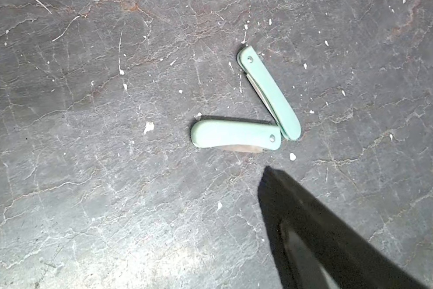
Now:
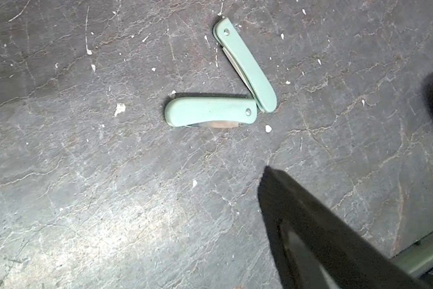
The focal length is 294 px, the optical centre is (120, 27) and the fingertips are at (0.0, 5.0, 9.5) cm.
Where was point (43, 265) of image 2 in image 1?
[75, 272]
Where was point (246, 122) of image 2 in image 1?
[270, 149]
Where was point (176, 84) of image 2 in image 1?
[201, 107]
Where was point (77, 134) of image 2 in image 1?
[109, 148]
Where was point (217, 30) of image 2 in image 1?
[240, 57]
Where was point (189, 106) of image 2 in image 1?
[213, 128]
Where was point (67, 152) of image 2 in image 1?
[100, 165]
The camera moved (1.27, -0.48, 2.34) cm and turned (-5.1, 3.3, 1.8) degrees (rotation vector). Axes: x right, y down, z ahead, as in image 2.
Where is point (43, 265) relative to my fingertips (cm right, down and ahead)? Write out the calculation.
Same point in image 1: (75, 272)
Lens distortion: small
Corrected for the turn = (75, 272) rotated by (5.1, -3.3, -1.8) degrees = (68, 234)
Disparity in y = 234 - 265 = -31 px
Pixels from centre = 234 - 27 = 207 px
Depth = (focal length * move down - pixels from centre * move ahead) / disparity = (294 * (-0.48) - 207 * 2.34) / (-31) = (-141.12 - 484.38) / (-31) = -625.5 / (-31) = 20.2 cm
Right of the camera ≈ -5.3 cm
Down from the camera ≈ 15.4 cm
Offset = (right, down, depth) - fingertips = (-5.3, 15.4, 20.2) - (0.0, 5.0, 9.5) = (-5.3, 10.4, 10.7) cm
Between the fingers? no
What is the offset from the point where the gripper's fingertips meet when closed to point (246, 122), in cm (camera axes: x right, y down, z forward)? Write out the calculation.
Same point in image 1: (270, 149)
Lens distortion: small, but non-square pixels can throw off triangulation
Depth ≈ 27.7 cm
Right of the camera ≈ 11.8 cm
Down from the camera ≈ 8.4 cm
Offset = (right, down, depth) - fingertips = (11.8, 8.4, 27.7) - (0.0, 5.0, 9.5) = (11.8, 3.4, 18.2) cm
Between the fingers? no
